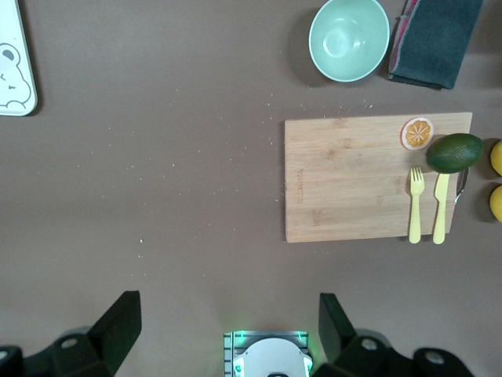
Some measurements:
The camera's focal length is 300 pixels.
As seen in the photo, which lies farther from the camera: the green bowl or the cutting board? The cutting board
